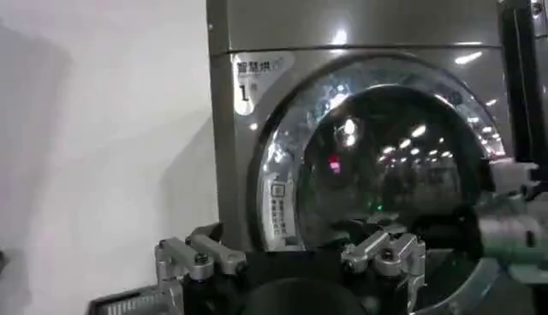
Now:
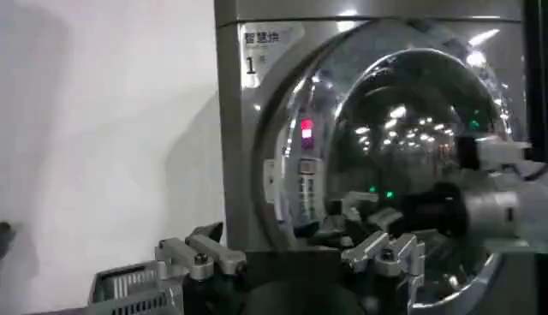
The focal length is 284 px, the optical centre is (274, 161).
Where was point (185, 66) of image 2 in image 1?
[181, 90]
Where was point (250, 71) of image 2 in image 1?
[243, 98]
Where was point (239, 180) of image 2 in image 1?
[234, 204]
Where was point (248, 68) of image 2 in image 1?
[241, 95]
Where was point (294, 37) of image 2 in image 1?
[284, 66]
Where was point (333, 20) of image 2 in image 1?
[322, 50]
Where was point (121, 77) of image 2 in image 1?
[118, 102]
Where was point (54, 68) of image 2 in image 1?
[53, 94]
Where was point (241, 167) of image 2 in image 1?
[235, 191]
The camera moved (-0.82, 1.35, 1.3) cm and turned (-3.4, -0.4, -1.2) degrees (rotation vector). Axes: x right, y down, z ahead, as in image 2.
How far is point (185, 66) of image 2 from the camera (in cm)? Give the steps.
Same point in image 1: (181, 90)
Lens distortion: small
Without the rotation = (181, 90) rotated by (3.4, 0.4, 1.2) degrees = (183, 70)
Disparity in y = 70 - 66 = 4 px, too small to triangulate
Depth ~ 119.8 cm
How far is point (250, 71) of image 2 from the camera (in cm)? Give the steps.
Same point in image 1: (243, 98)
Lens distortion: small
Without the rotation = (243, 98) rotated by (3.4, 0.4, 1.2) degrees = (246, 79)
Disparity in y = 79 - 71 = 8 px, too small to triangulate
Depth ~ 53.0 cm
